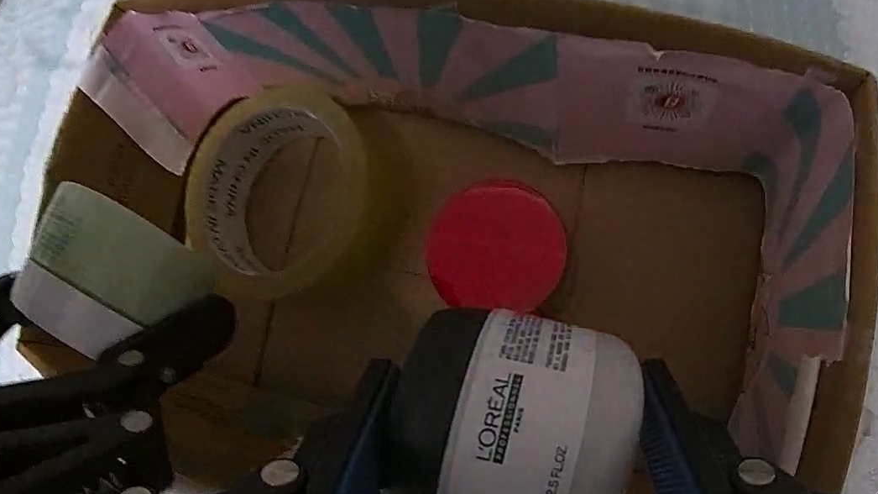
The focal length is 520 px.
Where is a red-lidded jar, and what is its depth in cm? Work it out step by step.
Position in the image: (496, 240)
Edge pixels: (425, 238), (568, 251)
Size in pixels = sqrt((568 - 425)^2 + (251 - 238)^2) = 144 px
Physical size ≈ 5.3 cm
Depth = focal length * physical size / size in pixels = 520 * 5.3 / 144 = 19.1 cm
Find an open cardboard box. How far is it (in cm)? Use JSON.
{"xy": [870, 207], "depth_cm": 11.6}
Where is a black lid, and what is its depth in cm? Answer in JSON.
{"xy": [425, 417], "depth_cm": 9.4}
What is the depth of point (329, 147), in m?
0.242
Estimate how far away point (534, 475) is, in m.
0.088
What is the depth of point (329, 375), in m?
0.223
